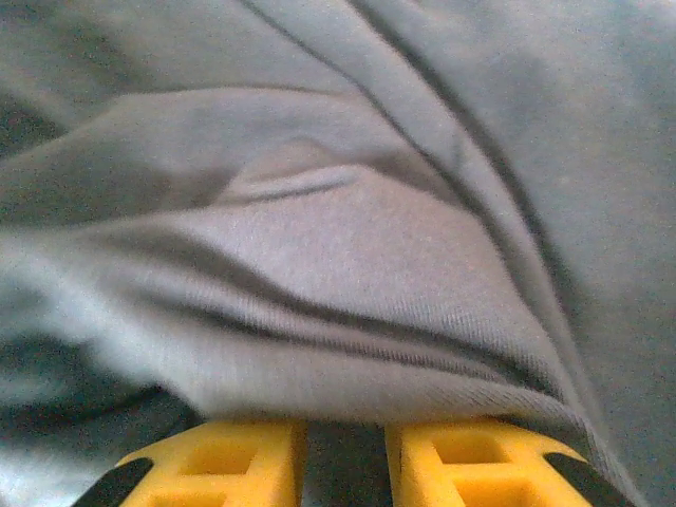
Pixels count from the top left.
Point (395, 38) or point (348, 362), which one's closer?
a: point (395, 38)
b: point (348, 362)
-> b
Point (340, 310) or point (615, 397), which one's closer?
a: point (615, 397)
b: point (340, 310)
-> b
How far away does point (107, 432) sit from the point where this was shot?
a: 9.1 centimeters
b: 3.8 centimeters
c: 14.0 centimeters
d: 5.9 centimeters
-> a
What depth does the camera see the t-shirt at (370, 243) at?
a: 5.6 centimeters
b: 4.0 centimeters
c: 8.0 centimeters
-> c
i need the depth for point (191, 433)
a: 3.4 centimeters
b: 7.2 centimeters
c: 1.6 centimeters
d: 15.3 centimeters
-> b
Along the viewing direction, how far away is point (126, 436)?
a: 25.1 centimeters
b: 5.4 centimeters
c: 15.1 centimeters
d: 9.0 centimeters
-> d
